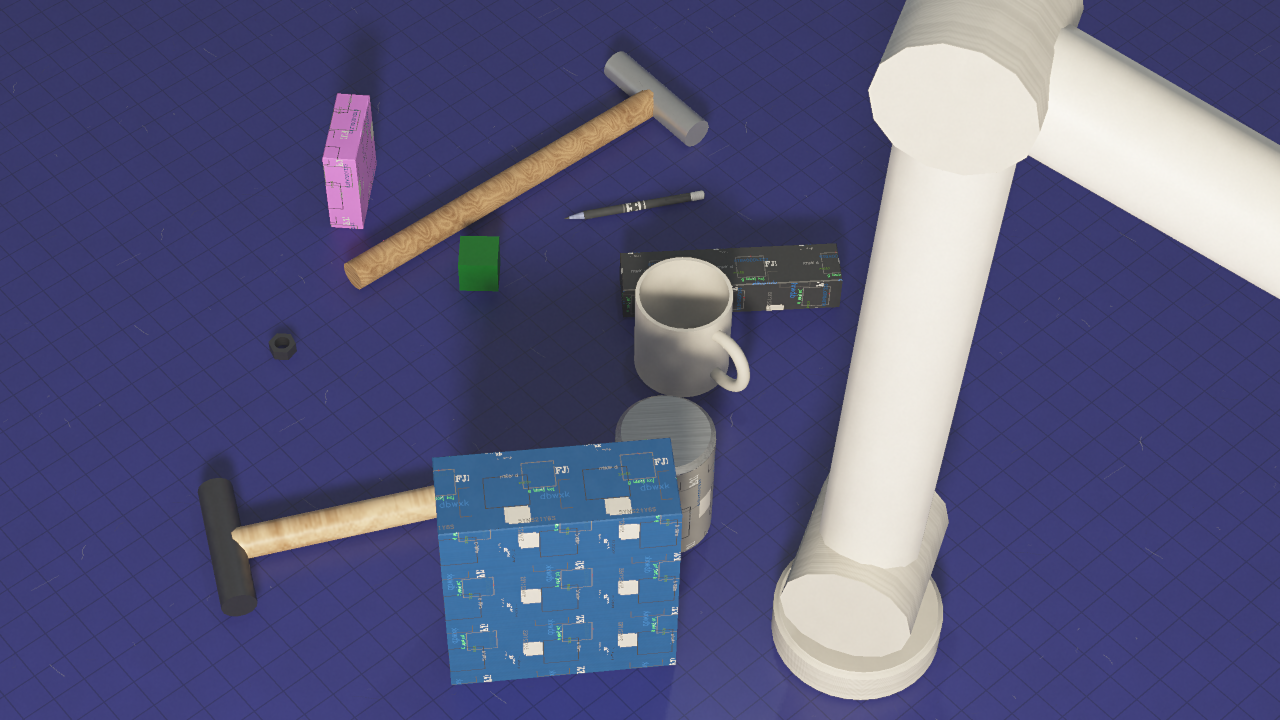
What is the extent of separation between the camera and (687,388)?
1945 mm

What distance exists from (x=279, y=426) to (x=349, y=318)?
12.1cm

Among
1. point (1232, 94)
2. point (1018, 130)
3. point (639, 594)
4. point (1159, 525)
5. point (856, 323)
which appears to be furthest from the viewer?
point (1232, 94)

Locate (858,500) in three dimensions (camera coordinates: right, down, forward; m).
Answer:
(0.146, 0.094, 1.636)

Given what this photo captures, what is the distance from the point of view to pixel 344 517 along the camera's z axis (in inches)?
72.67

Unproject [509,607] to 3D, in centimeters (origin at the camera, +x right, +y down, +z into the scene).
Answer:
(-9.1, 17.3, 171.2)

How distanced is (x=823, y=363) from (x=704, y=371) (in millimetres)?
106

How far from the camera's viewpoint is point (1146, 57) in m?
2.203

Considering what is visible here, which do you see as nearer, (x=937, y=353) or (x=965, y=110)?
(x=965, y=110)

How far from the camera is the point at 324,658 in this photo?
5.894ft

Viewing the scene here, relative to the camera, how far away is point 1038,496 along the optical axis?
1.896 m

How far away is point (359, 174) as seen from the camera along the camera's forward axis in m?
2.021

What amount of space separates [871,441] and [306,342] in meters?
0.583

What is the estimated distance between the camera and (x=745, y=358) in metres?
1.897

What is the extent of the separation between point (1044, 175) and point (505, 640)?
67.7 centimetres

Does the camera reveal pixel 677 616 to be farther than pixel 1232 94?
No

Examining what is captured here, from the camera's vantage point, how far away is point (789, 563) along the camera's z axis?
1817 millimetres
